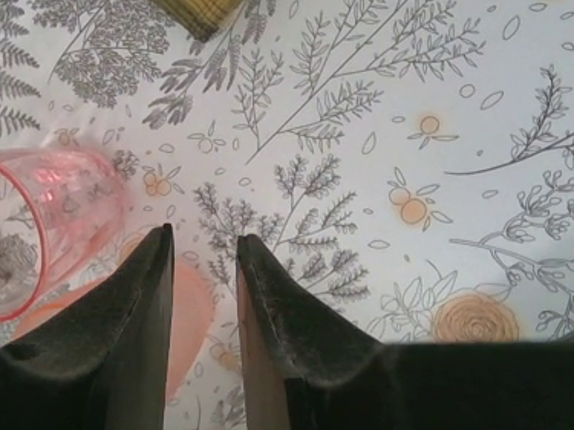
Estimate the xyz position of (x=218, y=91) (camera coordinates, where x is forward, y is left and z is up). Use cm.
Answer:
(31.5, 3.7, 6.6)

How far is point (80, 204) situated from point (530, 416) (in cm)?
28.6

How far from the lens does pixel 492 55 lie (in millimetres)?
276

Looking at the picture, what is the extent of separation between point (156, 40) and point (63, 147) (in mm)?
92

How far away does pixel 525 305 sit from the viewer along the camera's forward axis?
0.986 feet

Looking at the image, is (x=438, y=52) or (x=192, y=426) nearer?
(x=438, y=52)

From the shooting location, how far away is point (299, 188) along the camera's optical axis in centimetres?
31.7

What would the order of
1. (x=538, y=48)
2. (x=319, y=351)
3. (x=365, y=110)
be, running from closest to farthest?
(x=319, y=351)
(x=538, y=48)
(x=365, y=110)

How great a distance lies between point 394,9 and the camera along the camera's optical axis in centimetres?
28.1

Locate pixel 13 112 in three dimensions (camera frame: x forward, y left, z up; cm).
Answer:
(35.6, 17.2, 6.4)

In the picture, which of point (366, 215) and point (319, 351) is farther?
point (366, 215)

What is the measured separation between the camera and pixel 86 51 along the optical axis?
33.1 centimetres

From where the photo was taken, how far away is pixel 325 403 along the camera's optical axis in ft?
0.163

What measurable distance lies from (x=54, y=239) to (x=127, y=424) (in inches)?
7.96

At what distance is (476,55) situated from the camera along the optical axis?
277 millimetres

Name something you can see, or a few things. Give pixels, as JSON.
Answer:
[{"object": "tall pink glass", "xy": [6, 236]}]

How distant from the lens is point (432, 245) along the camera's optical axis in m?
0.305

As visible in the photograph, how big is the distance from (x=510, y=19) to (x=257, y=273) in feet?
0.684
